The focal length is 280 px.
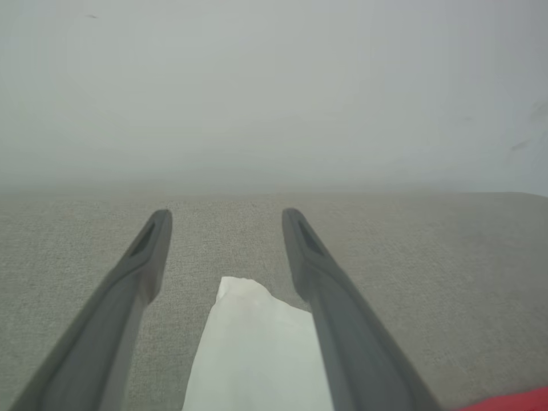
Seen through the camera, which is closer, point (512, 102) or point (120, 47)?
point (120, 47)

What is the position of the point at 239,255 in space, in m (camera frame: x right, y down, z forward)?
(-0.037, 0.052, 0.293)

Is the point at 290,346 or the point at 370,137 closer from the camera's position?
the point at 290,346

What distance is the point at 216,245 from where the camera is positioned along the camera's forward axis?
0.297 meters

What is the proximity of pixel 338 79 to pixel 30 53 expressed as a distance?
0.434 metres

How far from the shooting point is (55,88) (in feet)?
1.132

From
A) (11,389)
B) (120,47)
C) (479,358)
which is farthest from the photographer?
(120,47)

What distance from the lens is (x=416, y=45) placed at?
1.452 feet

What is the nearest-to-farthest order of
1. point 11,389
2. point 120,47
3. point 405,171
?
1. point 11,389
2. point 120,47
3. point 405,171

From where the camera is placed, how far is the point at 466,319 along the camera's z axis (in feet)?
0.955

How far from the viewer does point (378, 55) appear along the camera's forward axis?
43.6 centimetres

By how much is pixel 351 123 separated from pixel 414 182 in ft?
0.782

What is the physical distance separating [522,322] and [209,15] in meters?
0.492

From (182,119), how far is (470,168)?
61.7 cm

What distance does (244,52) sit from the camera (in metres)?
0.382

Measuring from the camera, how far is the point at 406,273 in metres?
0.323

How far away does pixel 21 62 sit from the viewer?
0.314 m

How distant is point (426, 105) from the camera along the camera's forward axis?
51.9 centimetres

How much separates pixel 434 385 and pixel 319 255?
0.742ft

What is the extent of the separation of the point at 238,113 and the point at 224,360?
35.0 centimetres

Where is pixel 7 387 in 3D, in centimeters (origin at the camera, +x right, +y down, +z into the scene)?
(-17.4, 12.1, 15.8)

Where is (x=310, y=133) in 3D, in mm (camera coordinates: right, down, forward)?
(61, -127, 496)
